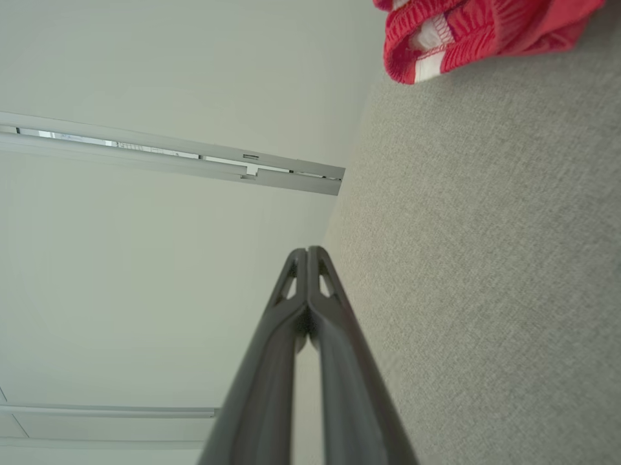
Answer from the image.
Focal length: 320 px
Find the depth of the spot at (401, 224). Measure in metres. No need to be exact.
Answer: I'd say 0.26 metres.
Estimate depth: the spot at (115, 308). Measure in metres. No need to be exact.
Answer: That's 0.88 metres.
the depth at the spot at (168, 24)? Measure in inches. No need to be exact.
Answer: I'd estimate 22 inches.
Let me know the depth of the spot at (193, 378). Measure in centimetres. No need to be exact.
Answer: 110 centimetres from the camera.
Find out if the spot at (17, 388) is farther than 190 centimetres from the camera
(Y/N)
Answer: N
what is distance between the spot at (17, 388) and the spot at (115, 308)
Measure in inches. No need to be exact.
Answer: approx 21 inches
